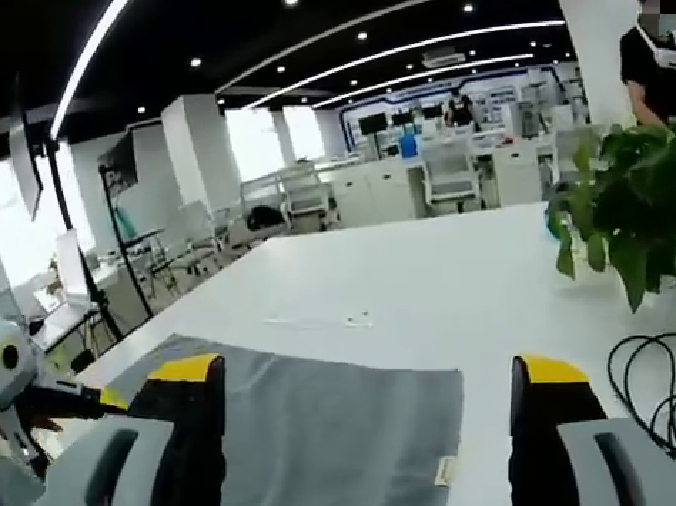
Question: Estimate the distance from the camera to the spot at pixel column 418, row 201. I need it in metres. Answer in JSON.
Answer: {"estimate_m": 2.81}

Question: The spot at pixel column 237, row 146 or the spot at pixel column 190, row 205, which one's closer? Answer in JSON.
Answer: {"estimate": "spot at pixel column 190, row 205"}

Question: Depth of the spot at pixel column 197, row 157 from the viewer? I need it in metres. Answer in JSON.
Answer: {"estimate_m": 4.10}

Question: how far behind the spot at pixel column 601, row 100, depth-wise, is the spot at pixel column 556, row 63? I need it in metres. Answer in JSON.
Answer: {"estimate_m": 2.19}

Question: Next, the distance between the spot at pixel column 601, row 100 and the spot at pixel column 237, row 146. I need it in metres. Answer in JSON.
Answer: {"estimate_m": 5.43}

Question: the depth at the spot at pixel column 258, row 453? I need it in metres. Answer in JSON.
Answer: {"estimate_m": 0.33}

